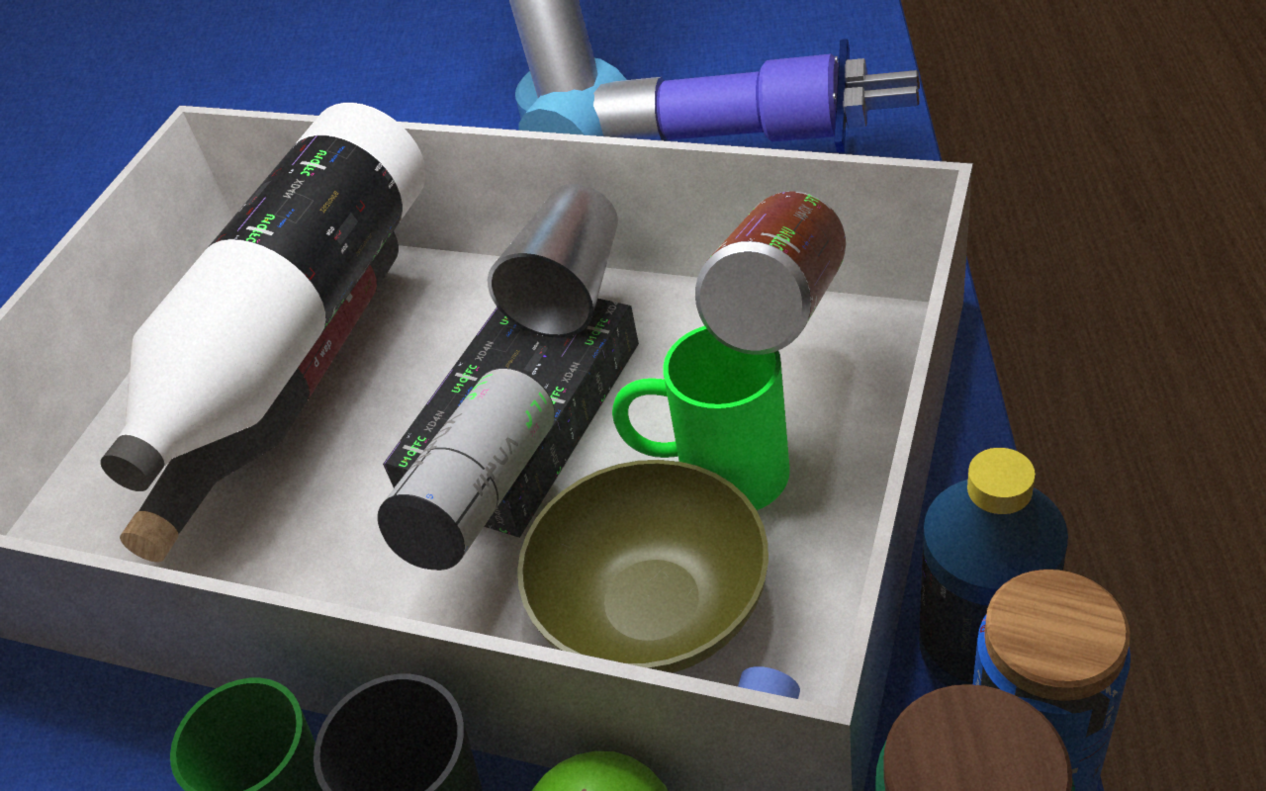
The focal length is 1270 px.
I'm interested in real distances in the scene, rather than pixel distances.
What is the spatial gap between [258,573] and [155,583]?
0.14 m

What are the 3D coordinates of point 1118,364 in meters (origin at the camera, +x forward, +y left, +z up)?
(1.924, -0.733, 0.047)

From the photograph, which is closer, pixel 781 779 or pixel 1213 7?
pixel 781 779

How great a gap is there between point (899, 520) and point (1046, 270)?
1.55 meters

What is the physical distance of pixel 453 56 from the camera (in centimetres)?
120.6

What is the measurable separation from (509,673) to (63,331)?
469 mm

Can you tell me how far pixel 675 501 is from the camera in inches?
30.57

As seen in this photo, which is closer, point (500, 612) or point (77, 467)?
point (500, 612)

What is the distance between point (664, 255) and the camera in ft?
3.08

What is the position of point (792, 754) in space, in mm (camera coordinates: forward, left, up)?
(596, -75, -168)

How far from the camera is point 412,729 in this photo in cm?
64.7

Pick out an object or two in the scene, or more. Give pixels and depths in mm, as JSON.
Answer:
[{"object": "bottle", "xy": [264, 290], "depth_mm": 765}]

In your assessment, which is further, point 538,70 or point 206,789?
point 538,70

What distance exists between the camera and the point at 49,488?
2.922ft

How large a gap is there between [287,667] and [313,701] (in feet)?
0.12

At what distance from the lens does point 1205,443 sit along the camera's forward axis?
180.2cm

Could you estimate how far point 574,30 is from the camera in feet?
3.16

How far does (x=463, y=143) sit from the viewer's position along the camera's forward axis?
0.92m
